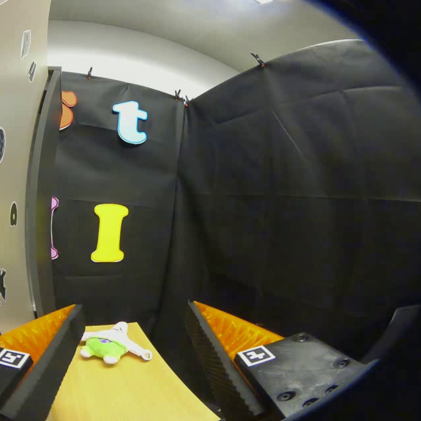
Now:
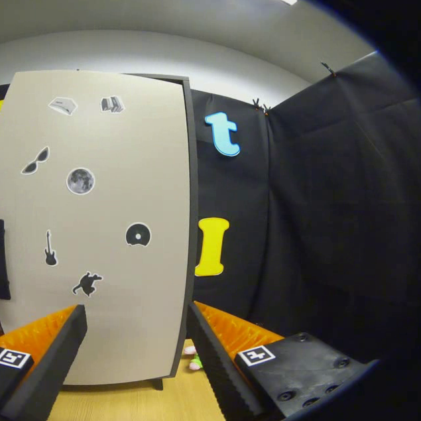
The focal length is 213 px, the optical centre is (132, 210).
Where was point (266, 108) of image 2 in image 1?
[187, 99]
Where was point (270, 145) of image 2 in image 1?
[184, 135]
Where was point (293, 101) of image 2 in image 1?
[214, 92]
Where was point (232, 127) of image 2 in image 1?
[142, 116]
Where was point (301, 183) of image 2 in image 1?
[209, 173]
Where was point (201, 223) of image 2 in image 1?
[97, 208]
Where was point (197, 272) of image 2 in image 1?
[95, 257]
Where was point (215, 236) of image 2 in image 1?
[113, 222]
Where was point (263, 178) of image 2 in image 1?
[171, 168]
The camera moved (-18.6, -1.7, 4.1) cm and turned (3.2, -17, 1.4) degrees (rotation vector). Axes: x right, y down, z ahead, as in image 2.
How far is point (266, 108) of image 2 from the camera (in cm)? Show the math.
Match in image 1: (187, 99)
Lens distortion: too large to triangulate
Depth by eye ~ 105.7 cm
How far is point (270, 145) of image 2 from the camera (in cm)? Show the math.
Match in image 1: (184, 135)
Lens distortion: too large to triangulate
Depth by eye ~ 101.9 cm
